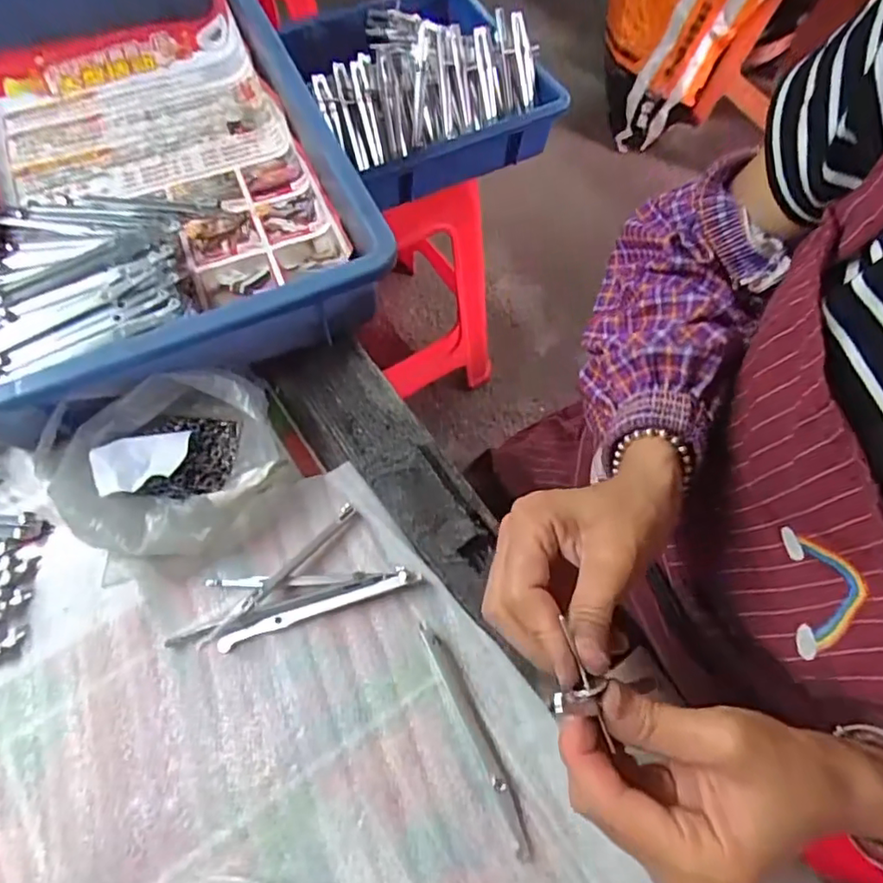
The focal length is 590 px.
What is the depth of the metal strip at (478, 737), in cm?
32.3
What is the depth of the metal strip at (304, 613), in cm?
34.9
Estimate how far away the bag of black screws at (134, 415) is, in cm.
36.2
